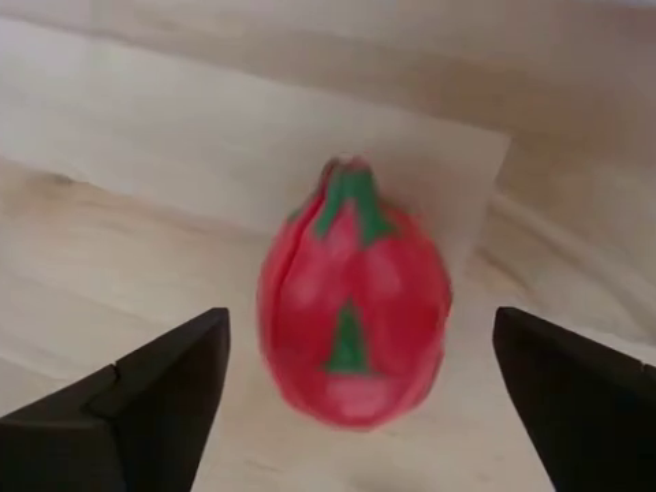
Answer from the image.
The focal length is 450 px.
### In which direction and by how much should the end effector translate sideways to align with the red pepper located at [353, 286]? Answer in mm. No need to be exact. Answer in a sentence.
Measured sideways from the fingers, the position of the red pepper located at [353, 286] is 4 millimetres to the left.

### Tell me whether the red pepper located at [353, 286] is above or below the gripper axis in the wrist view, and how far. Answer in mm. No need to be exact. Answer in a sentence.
In tool coordinates, the vertical delta from the gripper's pointing axis to the red pepper located at [353, 286] is 12 millimetres up.

